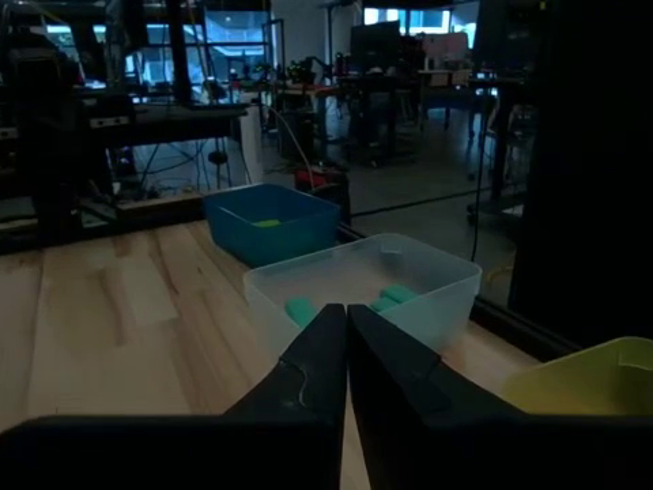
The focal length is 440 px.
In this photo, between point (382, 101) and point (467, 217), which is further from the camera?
point (382, 101)

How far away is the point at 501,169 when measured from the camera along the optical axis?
3.341m

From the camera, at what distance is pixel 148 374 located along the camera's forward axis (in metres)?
0.360

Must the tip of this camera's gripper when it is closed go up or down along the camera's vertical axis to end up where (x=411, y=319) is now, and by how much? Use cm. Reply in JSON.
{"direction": "down", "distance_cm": 3.9}

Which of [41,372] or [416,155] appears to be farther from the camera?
[416,155]

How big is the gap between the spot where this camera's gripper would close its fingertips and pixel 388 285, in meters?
0.381

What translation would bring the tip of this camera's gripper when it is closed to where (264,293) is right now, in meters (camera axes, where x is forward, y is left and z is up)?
(0.293, 0.062, -0.025)

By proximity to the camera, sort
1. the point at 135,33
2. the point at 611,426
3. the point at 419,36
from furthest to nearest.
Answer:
the point at 419,36 → the point at 135,33 → the point at 611,426

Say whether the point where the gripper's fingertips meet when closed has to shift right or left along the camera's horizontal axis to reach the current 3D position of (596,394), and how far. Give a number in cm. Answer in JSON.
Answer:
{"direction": "right", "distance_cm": 17.6}

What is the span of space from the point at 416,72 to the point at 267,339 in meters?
5.211

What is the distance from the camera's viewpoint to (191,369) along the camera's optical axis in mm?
368

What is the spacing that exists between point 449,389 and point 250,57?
509.6 cm

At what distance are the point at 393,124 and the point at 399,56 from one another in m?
0.720

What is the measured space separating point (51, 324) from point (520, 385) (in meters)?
0.431

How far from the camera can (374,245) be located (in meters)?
0.464

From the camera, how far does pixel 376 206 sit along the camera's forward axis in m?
3.572

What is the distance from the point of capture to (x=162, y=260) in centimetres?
58.1

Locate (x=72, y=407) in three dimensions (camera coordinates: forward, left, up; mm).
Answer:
(324, 194, -124)

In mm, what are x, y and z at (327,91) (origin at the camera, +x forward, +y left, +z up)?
(4939, -1, 1709)

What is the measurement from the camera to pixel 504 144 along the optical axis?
10.819 ft

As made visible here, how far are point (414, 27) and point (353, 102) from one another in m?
1.065

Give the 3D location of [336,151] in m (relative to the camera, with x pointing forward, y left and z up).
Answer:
(5.129, -0.111, 1.077)

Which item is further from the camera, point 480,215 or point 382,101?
point 382,101

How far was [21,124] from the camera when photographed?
1.524 feet

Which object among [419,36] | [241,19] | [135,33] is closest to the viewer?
[135,33]

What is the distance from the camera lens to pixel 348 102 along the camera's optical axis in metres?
5.136

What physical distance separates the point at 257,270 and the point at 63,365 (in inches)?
7.46
